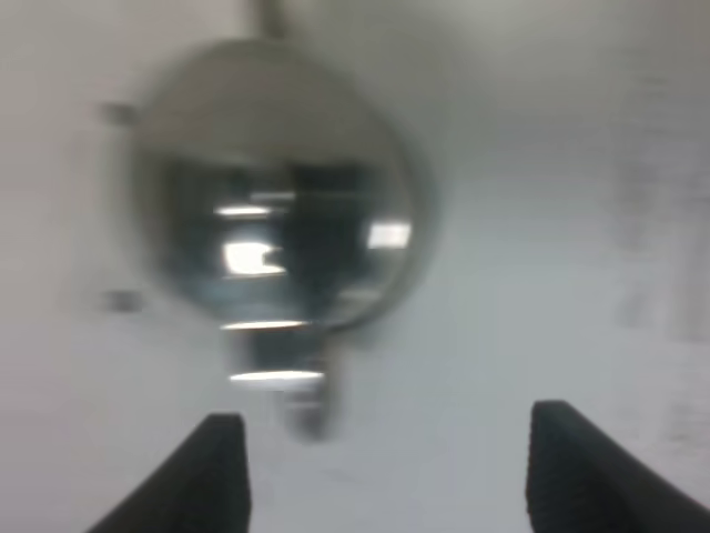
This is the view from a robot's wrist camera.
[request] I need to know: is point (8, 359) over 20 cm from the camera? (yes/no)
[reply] Yes.
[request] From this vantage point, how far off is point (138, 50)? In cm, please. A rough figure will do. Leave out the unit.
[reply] 27
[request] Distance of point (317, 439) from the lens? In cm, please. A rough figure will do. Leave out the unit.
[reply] 27
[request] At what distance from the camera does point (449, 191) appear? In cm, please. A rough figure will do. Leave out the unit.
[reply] 27
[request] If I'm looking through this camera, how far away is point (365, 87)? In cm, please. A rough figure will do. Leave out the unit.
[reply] 27
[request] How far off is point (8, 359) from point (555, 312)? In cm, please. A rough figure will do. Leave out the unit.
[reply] 22
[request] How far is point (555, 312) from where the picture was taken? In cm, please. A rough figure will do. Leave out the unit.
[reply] 26
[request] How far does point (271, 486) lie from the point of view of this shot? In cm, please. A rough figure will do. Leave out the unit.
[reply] 27
